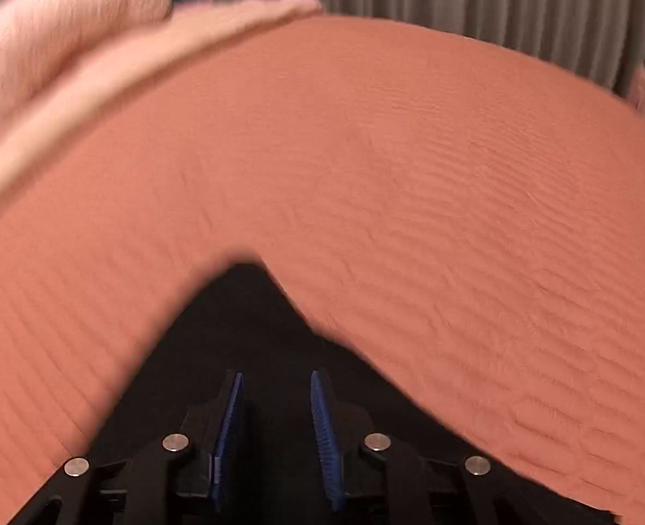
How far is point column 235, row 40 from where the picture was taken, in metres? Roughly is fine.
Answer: 0.53 metres
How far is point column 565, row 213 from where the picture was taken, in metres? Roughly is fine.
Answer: 0.20 metres
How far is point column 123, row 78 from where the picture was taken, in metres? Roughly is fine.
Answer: 0.42 metres
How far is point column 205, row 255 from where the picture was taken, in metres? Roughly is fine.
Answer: 0.18 metres
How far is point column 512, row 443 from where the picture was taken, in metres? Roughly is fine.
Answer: 0.12 metres
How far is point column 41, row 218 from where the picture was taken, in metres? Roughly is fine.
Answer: 0.22 metres
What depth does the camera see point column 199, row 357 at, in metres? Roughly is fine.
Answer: 0.14 metres
